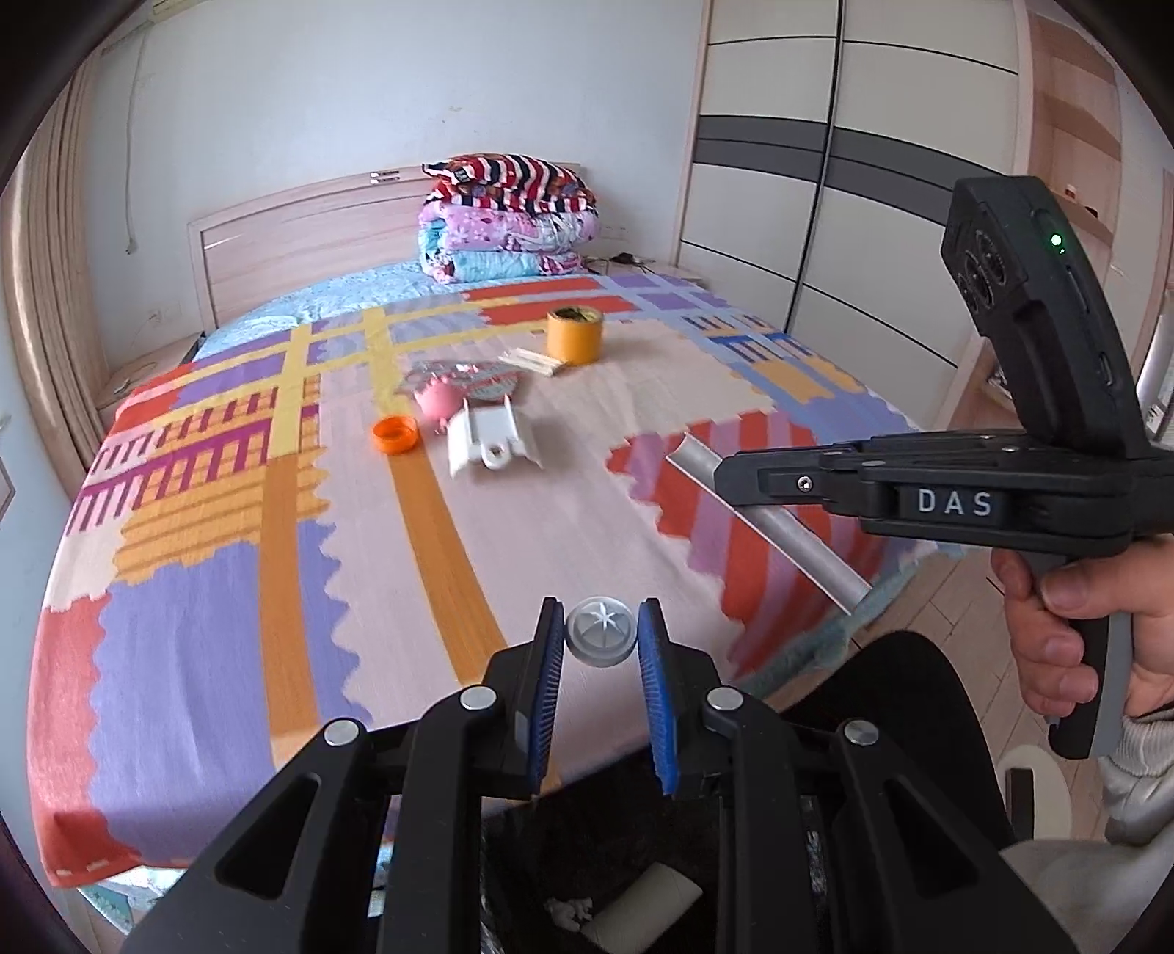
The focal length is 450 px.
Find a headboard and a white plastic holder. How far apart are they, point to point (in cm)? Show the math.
Headboard: at (258, 249), depth ≈ 122.8 cm
White plastic holder: at (491, 435), depth ≈ 25.3 cm
Gap in the image plane ≈ 166.6 cm
Depth gap = 122.8 − 25.3 = 97.5 cm
Straight-line distance = √(gap in the image plane² + depth gap²) = √(166.6² + 97.5²) = 193.0 cm
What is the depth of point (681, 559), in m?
0.23
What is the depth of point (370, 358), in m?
0.36
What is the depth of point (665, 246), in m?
2.21
